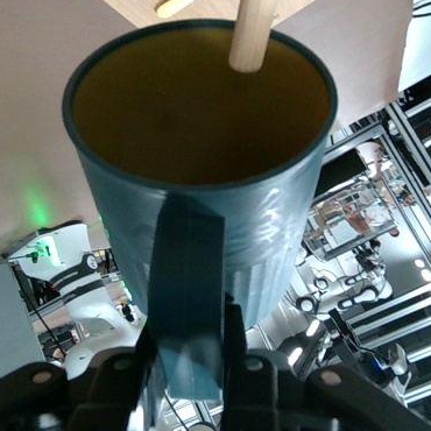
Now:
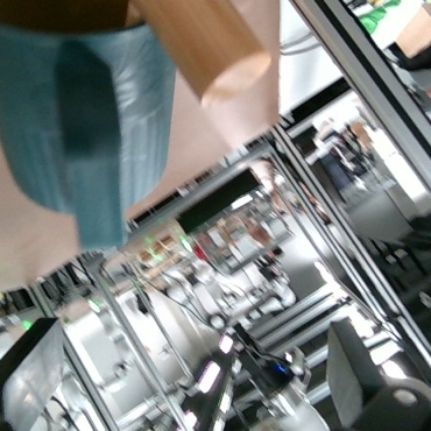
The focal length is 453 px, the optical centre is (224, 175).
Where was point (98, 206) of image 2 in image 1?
moved
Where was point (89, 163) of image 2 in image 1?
moved
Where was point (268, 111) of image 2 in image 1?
[386, 86]
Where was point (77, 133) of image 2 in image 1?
moved
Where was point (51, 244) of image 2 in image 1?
hidden
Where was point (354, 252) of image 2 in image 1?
out of view
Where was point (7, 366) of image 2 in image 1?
on the gripper
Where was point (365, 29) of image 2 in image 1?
out of view
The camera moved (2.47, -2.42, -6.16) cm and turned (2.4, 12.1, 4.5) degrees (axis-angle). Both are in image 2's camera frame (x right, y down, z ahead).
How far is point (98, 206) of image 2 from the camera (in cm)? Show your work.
Match in image 1: it moved, so can't triangulate
Estimated depth ≈ 15.9 cm
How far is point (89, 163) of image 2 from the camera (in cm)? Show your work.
Match in image 1: it moved, so can't triangulate
Estimated depth ≈ 14.4 cm
